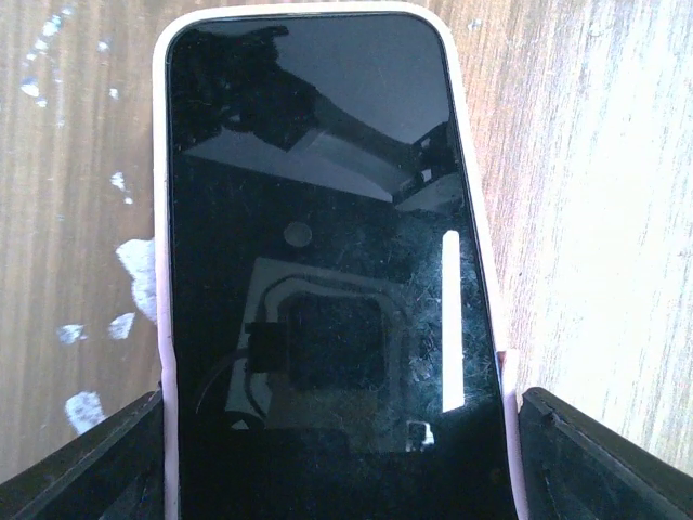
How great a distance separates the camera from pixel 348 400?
0.094 metres

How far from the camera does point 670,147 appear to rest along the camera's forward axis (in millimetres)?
115

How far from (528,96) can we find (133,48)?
0.121 m

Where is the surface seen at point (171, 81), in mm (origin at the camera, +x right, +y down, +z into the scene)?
(-42, -44, 103)

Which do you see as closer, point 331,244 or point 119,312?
point 331,244

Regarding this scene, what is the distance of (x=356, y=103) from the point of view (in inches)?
4.10

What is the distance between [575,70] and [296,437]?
121 mm

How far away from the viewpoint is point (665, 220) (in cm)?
11.6

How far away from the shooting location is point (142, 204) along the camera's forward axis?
13.5 centimetres

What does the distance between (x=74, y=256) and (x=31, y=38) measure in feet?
0.235

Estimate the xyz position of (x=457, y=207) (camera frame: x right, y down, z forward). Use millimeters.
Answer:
(27, -14, 102)

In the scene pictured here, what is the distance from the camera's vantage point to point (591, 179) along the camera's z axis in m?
0.118

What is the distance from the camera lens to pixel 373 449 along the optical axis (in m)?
0.093

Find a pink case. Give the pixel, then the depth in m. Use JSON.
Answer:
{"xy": [161, 249], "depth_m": 0.096}

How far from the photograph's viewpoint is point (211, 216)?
99 millimetres

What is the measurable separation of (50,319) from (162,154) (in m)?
0.083

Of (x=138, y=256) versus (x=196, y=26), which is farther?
(x=138, y=256)

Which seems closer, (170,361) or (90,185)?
(170,361)
